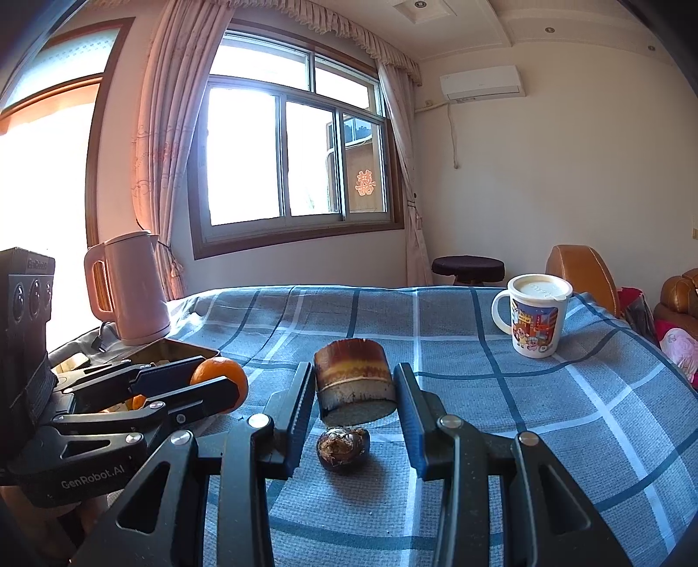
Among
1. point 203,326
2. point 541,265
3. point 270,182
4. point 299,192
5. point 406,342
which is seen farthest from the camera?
point 541,265

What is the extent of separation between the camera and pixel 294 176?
1612 millimetres

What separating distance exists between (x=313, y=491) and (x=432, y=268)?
2.070 metres

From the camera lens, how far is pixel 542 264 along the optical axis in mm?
1877

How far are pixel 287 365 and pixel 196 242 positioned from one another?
43.37 inches

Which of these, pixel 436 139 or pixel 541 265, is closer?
pixel 541 265

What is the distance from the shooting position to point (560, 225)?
5.500 ft

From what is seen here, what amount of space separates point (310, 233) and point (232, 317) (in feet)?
4.138

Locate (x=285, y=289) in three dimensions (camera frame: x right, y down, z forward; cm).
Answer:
(-13.1, -2.1, 51.9)

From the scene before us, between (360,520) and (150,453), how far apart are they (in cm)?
14.0

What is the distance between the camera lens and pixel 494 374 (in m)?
0.291

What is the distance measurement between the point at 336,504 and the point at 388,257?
2.260m

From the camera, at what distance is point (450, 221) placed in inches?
93.84

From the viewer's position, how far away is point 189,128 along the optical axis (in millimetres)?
867

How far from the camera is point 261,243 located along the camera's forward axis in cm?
141.6

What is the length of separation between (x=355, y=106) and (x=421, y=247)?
4.610 ft

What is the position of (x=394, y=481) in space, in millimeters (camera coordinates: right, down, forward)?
(32, 136, 166)

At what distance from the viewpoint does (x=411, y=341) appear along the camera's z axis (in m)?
0.399

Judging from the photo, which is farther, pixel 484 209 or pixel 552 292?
pixel 484 209

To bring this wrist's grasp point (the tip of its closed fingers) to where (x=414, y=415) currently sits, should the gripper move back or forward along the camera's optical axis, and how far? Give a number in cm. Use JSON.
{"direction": "back", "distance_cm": 4.6}

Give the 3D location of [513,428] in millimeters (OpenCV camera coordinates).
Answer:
(152, 121, 199)

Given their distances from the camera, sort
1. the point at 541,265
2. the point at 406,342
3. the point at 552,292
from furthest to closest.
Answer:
the point at 541,265 → the point at 406,342 → the point at 552,292

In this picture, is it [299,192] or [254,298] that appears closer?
[254,298]

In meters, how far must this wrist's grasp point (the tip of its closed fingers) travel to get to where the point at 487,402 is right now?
0.195

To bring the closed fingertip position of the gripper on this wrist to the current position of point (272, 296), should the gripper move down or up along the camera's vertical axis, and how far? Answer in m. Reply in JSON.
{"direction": "up", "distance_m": 0.044}

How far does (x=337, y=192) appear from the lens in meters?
1.904

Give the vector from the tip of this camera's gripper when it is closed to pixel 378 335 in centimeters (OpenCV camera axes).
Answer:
(4.0, 1.8, 29.1)
